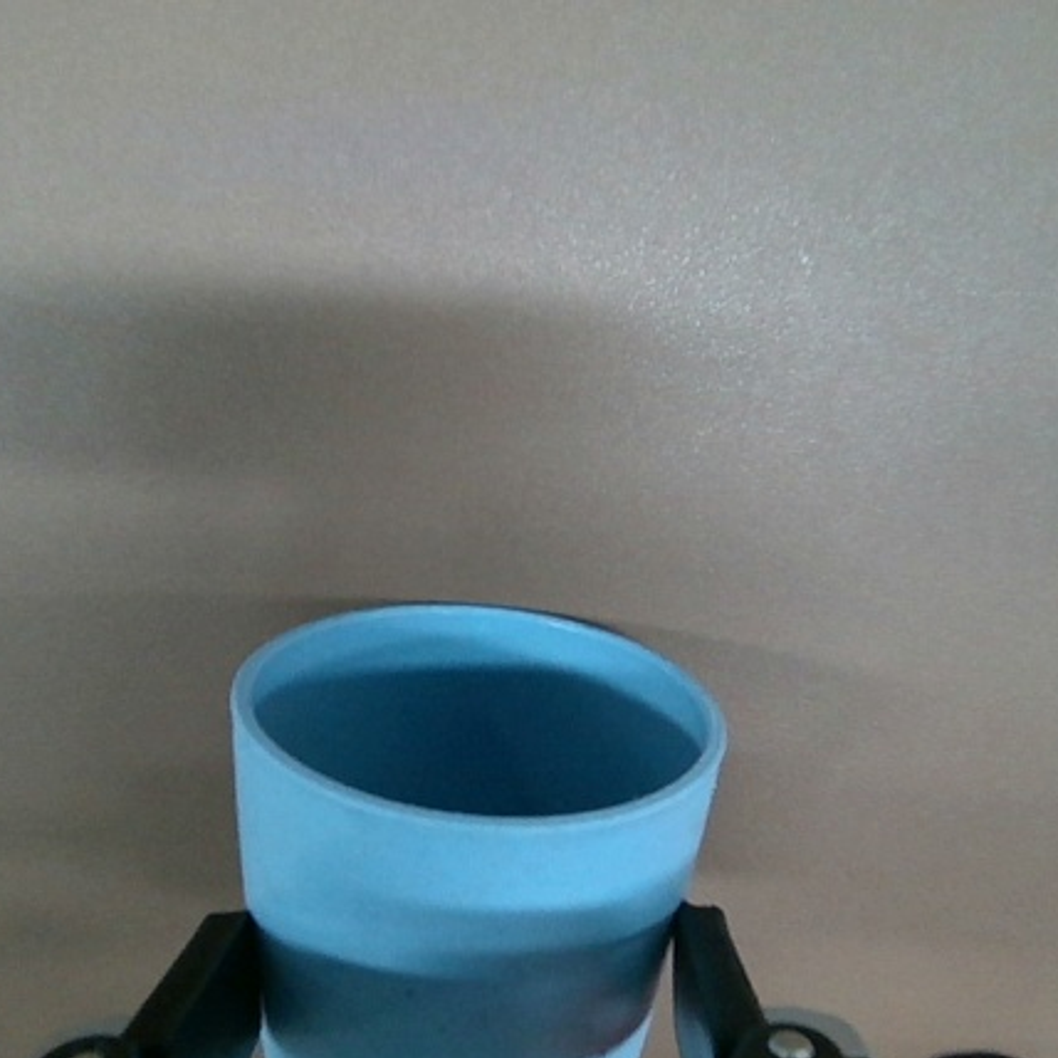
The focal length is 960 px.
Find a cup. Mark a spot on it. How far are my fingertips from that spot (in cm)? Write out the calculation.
Where the fingertips would meet: at (464, 945), depth ≈ 16.4 cm
Cup: at (475, 784), depth ≈ 19.1 cm
Ahead = object depth - fingertip depth = 19.1 - 16.4 = 2.7 cm
Right of the fingertips ≈ 0.0 cm
Down from the fingertips ≈ -2.2 cm
Total distance = √(ahead² + right² + down²) = √(2.7² + 0.0² + (-2.2)²) = 3.5 cm
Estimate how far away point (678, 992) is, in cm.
14.6
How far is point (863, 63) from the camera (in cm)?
16.0
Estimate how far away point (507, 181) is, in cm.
16.5
